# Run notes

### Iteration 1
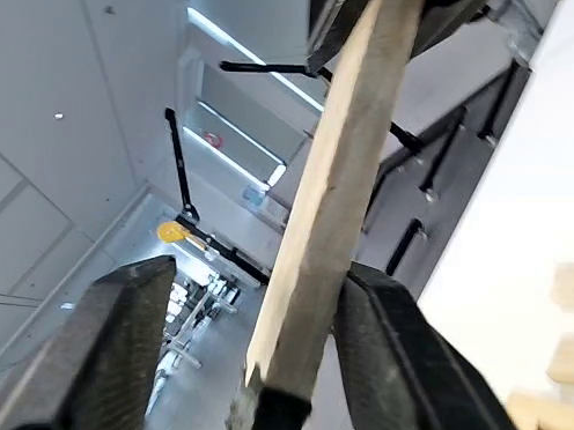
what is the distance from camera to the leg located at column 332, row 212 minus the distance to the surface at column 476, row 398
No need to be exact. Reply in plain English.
Taking the surface at column 476, row 398 as the reference, the leg located at column 332, row 212 is farther away by 35 millimeters.

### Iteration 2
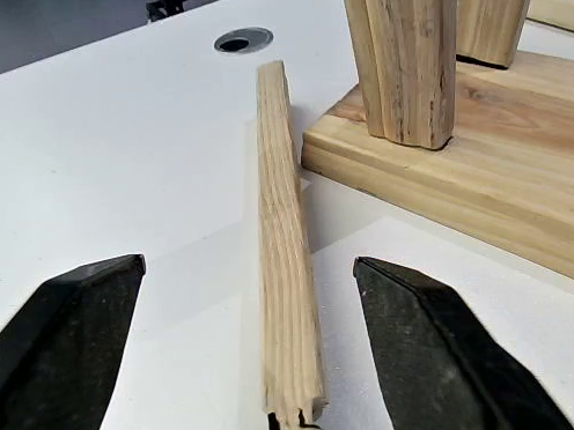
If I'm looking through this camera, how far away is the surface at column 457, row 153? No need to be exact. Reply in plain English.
The photo places the surface at column 457, row 153 at a depth of 180 millimeters.
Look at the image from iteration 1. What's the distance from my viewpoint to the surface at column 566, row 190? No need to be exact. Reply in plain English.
The estimated depth of the surface at column 566, row 190 from the camera is 426 millimeters.

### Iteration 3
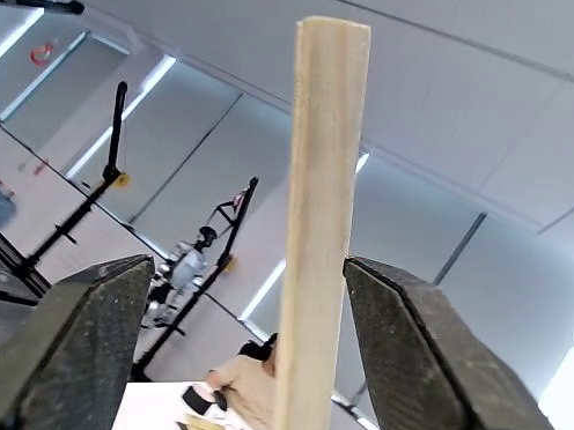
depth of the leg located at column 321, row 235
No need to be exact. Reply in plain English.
The estimated depth of the leg located at column 321, row 235 from the camera is 111 millimeters.
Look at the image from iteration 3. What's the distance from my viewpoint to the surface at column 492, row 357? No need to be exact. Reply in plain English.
Along the camera's viewing axis, the surface at column 492, row 357 is 59 millimeters out.
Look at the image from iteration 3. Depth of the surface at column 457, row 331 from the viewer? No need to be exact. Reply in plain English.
The photo places the surface at column 457, row 331 at a depth of 63 millimeters.
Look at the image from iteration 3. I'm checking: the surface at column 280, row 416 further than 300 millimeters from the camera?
No
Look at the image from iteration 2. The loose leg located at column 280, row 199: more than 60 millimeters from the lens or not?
Yes
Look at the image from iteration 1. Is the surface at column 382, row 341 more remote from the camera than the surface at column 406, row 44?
No
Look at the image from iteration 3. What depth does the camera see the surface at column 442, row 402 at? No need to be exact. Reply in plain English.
Seen from the camera, the surface at column 442, row 402 lies at a depth of 56 millimeters.
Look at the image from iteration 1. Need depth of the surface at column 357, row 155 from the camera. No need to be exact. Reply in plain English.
Judging by eye, the surface at column 357, row 155 is 89 millimeters from the camera.
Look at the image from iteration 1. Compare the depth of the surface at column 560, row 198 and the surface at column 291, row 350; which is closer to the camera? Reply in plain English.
Looking at the surface at column 560, row 198 and the surface at column 291, row 350, the camera sits closer to the surface at column 291, row 350.
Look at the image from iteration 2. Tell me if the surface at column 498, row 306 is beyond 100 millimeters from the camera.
Yes
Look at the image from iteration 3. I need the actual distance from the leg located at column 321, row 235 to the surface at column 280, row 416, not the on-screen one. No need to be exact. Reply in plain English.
The vector from the leg located at column 321, row 235 to the surface at column 280, row 416 has a length of 67 millimeters.
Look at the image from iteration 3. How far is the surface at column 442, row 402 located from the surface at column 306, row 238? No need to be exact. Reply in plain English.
The estimated distance from the surface at column 306, row 238 to the surface at column 442, row 402 is 61 millimeters.
